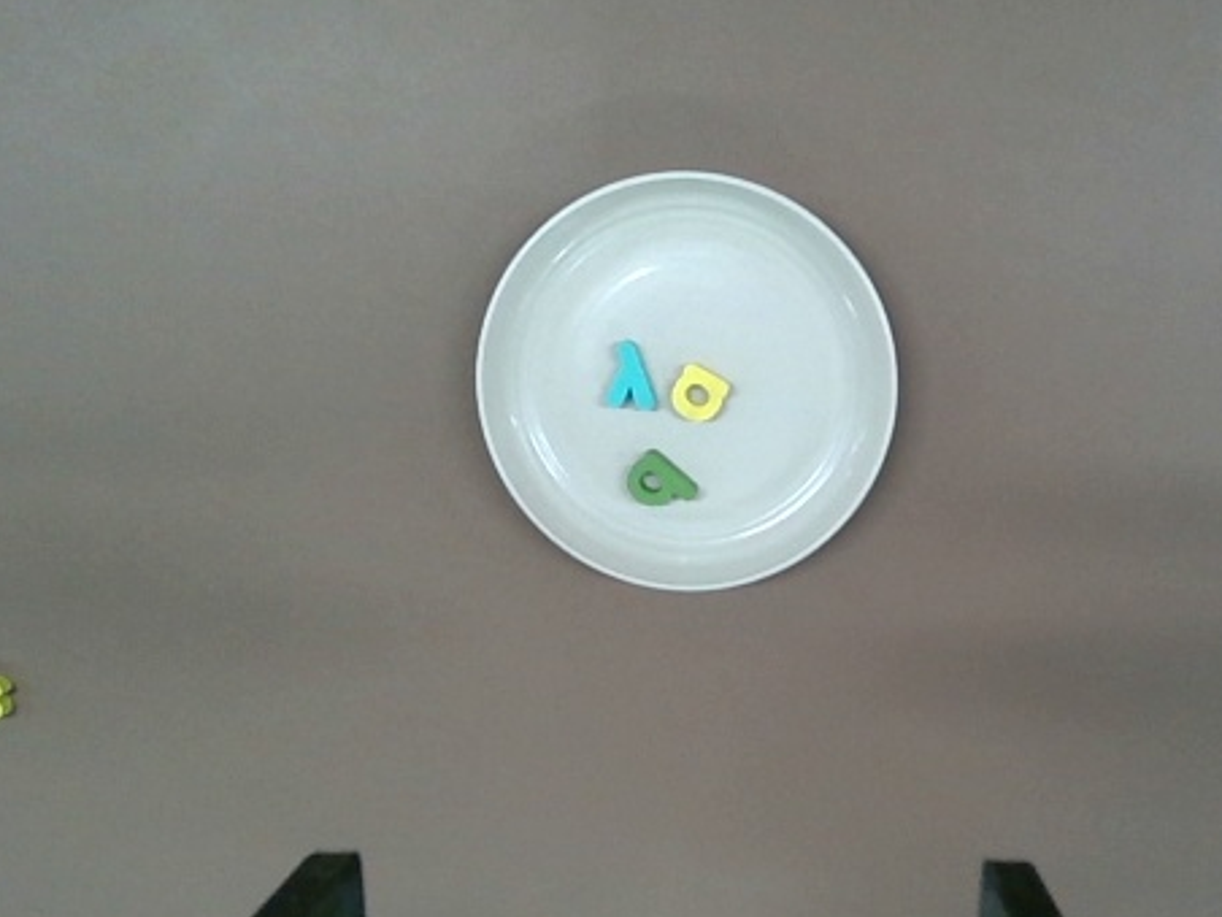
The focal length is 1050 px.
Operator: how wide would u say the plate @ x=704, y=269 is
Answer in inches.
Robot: 7.8
